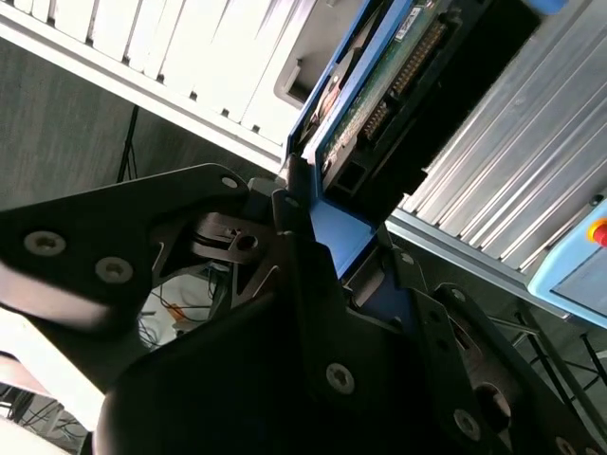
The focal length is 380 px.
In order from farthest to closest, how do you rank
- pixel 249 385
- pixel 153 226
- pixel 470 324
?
pixel 470 324 → pixel 153 226 → pixel 249 385

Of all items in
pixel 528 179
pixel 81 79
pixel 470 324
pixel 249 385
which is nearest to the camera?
pixel 249 385

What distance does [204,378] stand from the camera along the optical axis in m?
0.061

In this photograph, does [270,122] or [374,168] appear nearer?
[374,168]

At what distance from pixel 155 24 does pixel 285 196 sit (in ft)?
1.215

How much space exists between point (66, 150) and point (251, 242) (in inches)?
57.42

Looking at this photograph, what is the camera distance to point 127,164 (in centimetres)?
120.1

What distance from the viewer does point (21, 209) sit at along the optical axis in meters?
0.072

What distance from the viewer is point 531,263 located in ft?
1.794

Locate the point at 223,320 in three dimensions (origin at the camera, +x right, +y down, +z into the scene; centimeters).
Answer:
(-1.5, 1.9, 7.3)

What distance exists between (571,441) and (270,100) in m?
0.409

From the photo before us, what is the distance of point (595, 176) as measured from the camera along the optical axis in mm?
479

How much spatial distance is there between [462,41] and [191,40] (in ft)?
1.216

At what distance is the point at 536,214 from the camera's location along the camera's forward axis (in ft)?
1.668

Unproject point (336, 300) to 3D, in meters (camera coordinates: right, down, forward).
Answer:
(0.008, 0.017, 0.083)

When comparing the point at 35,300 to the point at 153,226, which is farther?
the point at 153,226

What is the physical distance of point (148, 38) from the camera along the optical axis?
1.301 ft

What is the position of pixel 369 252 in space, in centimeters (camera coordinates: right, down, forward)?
(2.4, 1.0, 13.3)

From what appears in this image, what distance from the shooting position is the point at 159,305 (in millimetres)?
1504

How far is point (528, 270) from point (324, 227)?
54.4 cm

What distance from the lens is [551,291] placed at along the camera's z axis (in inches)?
20.70

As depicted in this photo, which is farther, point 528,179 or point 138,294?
point 528,179

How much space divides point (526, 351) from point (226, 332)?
1997 mm
